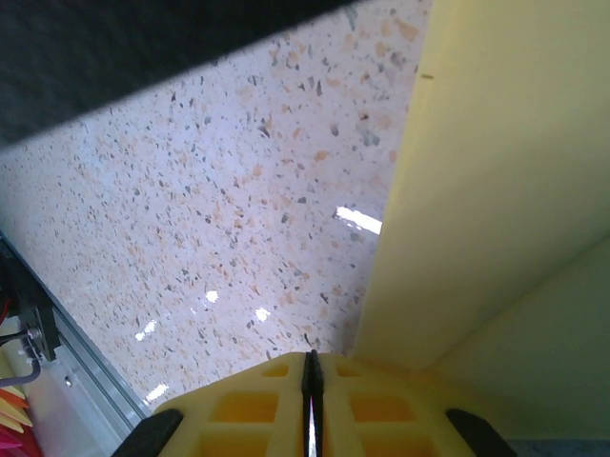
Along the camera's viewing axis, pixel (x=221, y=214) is 4.4 inches out.
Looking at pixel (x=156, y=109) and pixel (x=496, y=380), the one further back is pixel (x=156, y=109).
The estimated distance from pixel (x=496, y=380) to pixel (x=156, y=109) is 4.7 inches.
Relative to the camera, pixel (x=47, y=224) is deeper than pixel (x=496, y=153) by 7.0 inches.
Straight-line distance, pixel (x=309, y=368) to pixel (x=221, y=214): 2.1 inches.
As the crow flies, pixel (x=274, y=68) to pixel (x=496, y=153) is 2.0 inches.
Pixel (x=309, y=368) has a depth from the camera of 3.2 inches.
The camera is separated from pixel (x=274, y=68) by 3.3 inches.
